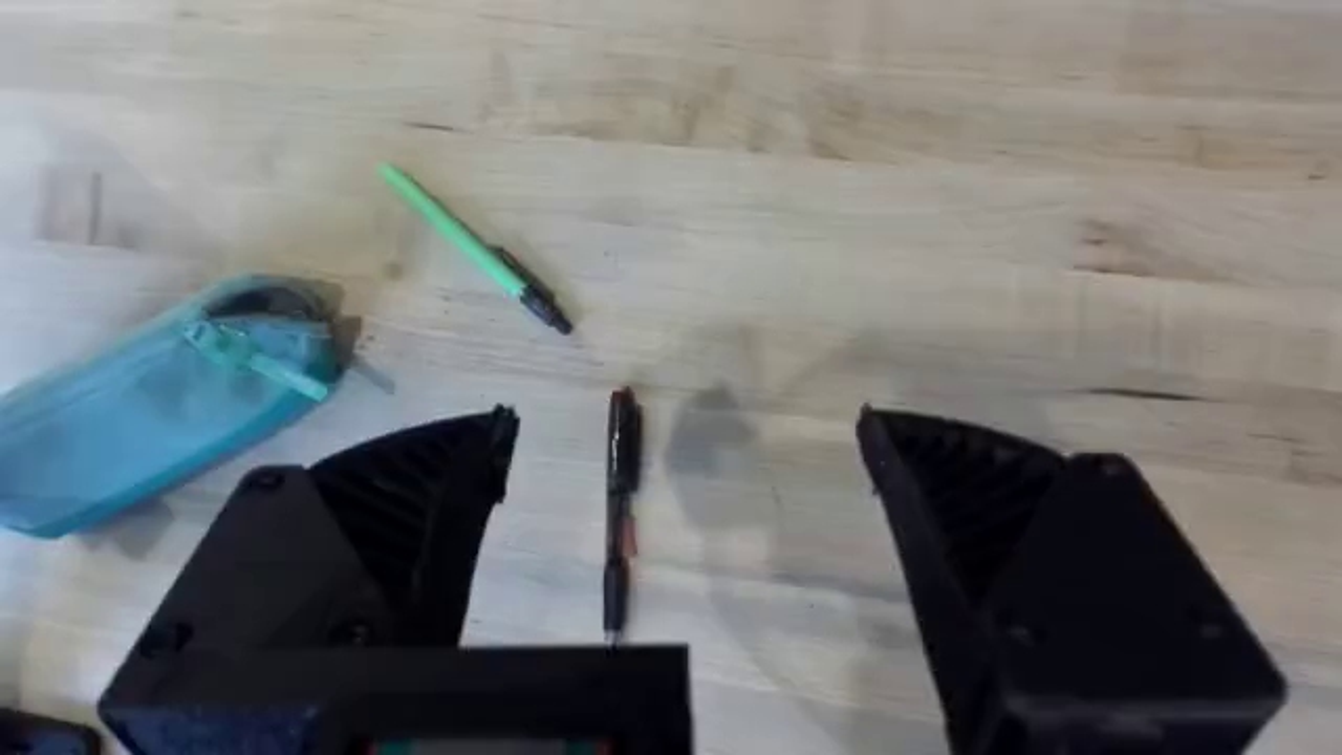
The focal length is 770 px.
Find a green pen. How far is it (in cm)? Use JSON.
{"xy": [487, 254], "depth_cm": 42.7}
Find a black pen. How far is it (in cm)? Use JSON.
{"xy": [625, 422], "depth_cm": 41.3}
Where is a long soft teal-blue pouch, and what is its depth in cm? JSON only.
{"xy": [133, 418], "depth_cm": 38.7}
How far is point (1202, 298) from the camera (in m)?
0.377
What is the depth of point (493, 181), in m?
0.435
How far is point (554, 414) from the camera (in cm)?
42.5
